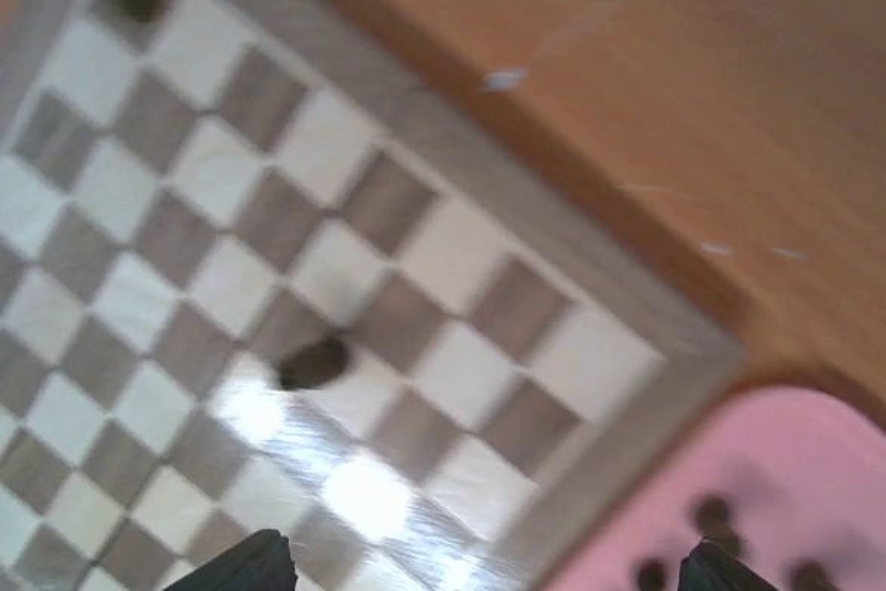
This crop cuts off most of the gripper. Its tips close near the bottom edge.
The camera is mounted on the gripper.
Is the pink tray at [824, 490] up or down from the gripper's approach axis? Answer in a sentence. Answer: In the gripper frame, the vertical direction toward the pink tray at [824, 490] is down.
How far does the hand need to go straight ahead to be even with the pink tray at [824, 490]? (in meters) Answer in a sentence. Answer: The remaining forward travel before the fingers are even with the pink tray at [824, 490] is 0.111 m.
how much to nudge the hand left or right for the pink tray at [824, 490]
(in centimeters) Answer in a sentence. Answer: Compared with the fingertips, the pink tray at [824, 490] sits off to the side by 12.6 cm to the right.
